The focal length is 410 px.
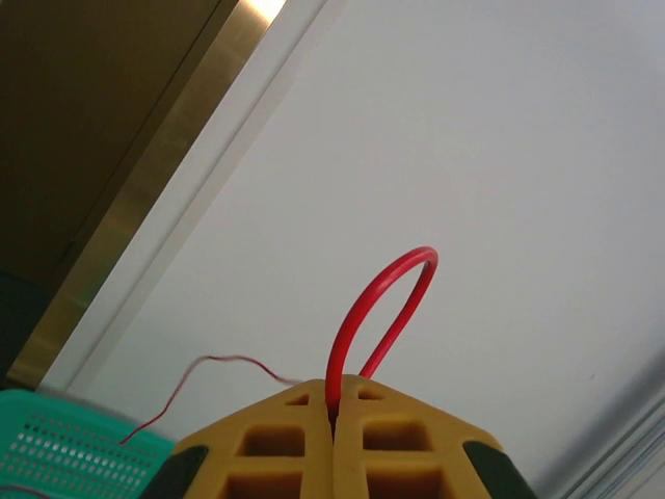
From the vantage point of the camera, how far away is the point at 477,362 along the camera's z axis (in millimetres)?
754

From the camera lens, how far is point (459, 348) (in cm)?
73.6

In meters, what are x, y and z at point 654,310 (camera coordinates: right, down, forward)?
(0.641, 0.125, 0.788)

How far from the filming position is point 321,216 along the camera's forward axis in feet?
2.011

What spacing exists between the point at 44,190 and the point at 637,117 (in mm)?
1820

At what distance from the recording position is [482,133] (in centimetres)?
61.5

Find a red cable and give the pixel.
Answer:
(365, 300)

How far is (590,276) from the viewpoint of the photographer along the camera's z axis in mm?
734

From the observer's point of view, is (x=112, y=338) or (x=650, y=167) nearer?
(x=112, y=338)

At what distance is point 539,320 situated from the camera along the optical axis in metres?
0.747

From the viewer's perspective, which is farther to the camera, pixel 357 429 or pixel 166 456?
pixel 166 456

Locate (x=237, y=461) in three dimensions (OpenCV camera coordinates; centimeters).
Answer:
(-1.4, 3.2, 6.0)

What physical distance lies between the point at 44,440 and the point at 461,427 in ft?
2.030

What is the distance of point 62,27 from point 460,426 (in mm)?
1771

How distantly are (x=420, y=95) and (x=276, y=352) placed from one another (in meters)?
0.460

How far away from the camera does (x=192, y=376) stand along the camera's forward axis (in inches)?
26.10

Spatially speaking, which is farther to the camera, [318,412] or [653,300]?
[653,300]

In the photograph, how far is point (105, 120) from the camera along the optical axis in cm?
148.5
